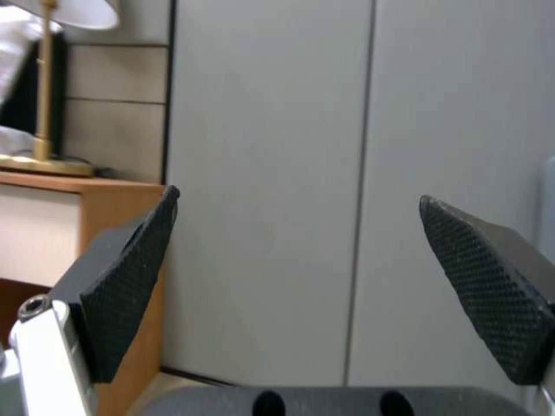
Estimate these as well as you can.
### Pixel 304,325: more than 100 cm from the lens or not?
no

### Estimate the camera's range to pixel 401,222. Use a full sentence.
From the look of it, pixel 401,222 is 71.5 cm from the camera.

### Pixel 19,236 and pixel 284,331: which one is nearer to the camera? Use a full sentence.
In the depth comparison of pixel 19,236 and pixel 284,331, the closer one is pixel 19,236.

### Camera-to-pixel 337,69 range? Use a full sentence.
The camera is separated from pixel 337,69 by 72.9 cm.

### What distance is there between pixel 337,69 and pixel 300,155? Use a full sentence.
The estimated distance from pixel 300,155 to pixel 337,69 is 19.5 cm.

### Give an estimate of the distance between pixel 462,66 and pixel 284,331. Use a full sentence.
The estimated distance from pixel 284,331 to pixel 462,66 is 68.4 cm.

